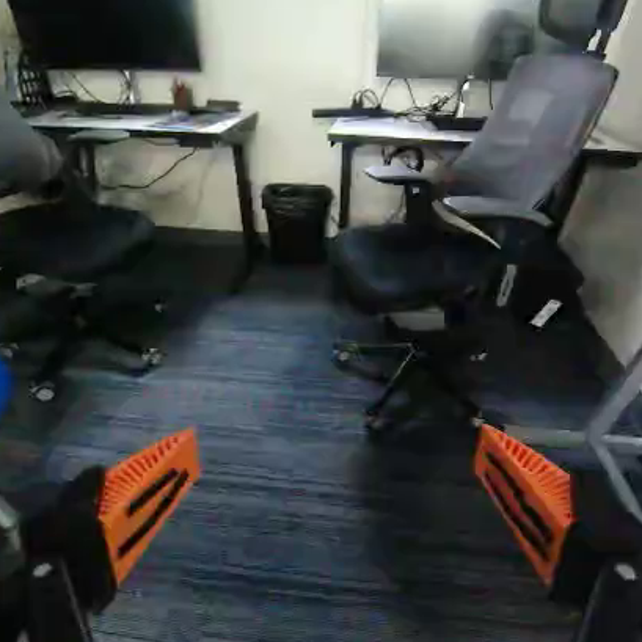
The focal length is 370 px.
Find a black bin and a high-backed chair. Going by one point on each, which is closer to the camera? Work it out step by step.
Black bin: at (295, 223), depth ≈ 207.6 cm
High-backed chair: at (531, 134), depth ≈ 93.6 cm
Compare the depths: 93.6 < 207.6
Answer: high-backed chair
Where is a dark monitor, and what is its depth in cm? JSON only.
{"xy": [101, 25], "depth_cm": 159.8}
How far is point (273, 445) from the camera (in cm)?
123.4
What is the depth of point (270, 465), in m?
1.175
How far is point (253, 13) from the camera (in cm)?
166.4
